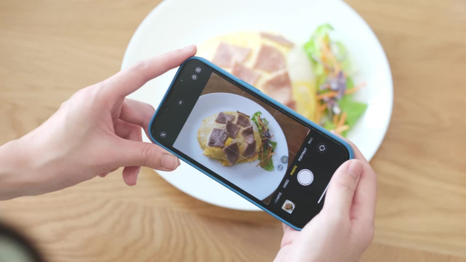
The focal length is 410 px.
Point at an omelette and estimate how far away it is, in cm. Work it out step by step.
Location: (266, 66)
Opposite edges: (210, 38), (315, 93)
Size in pixels = sqrt((315 - 210)^2 + (93 - 38)^2) = 119 px
Actual size ≈ 11.4 cm
Distance = focal length * actual size / size in pixels = 410 * 11.4 / 119 = 39.3 cm
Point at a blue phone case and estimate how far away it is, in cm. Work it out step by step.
Location: (258, 94)
Opposite edges: (169, 87), (352, 158)
Size in pixels = sqrt((352 - 169)^2 + (158 - 87)^2) = 196 px
Actual size ≈ 14.3 cm
Distance = focal length * actual size / size in pixels = 410 * 14.3 / 196 = 29.9 cm
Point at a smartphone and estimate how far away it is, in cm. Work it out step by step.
Location: (247, 142)
Opposite edges: (166, 92), (326, 189)
Size in pixels = sqrt((326 - 166)^2 + (189 - 92)^2) = 187 px
Actual size ≈ 13.6 cm
Distance = focal length * actual size / size in pixels = 410 * 13.6 / 187 = 29.8 cm
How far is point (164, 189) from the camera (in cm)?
38.6
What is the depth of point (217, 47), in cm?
39.7
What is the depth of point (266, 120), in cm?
30.2
